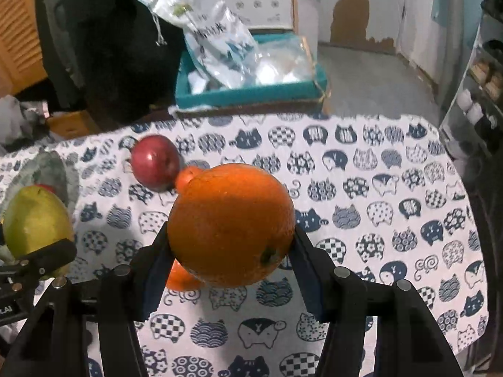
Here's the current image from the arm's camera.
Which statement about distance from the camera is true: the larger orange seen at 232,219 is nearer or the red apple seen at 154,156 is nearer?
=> The larger orange is nearer
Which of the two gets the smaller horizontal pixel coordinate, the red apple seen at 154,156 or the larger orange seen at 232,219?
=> The red apple
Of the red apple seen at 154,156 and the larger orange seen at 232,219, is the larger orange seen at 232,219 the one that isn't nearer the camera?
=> No
